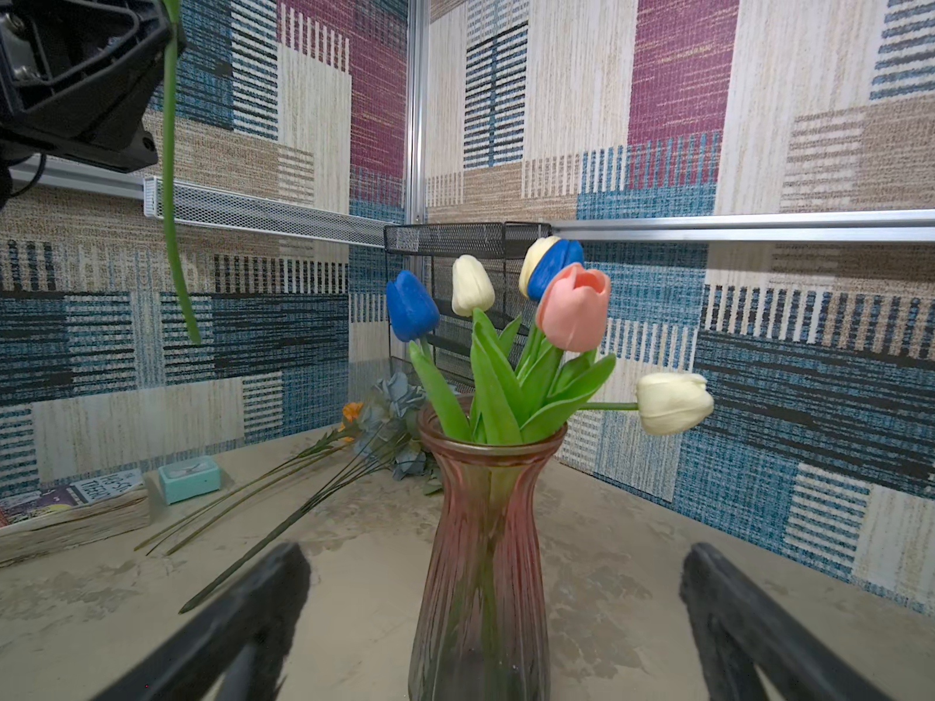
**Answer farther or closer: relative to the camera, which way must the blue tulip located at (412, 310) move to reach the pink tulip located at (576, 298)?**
Closer.

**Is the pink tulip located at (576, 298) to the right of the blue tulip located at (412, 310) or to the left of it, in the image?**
Right.

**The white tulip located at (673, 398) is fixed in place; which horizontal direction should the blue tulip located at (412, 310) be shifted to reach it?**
Right.

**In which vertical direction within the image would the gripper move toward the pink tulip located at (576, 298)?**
Up.

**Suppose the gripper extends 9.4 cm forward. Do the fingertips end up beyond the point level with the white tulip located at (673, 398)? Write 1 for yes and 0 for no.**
0

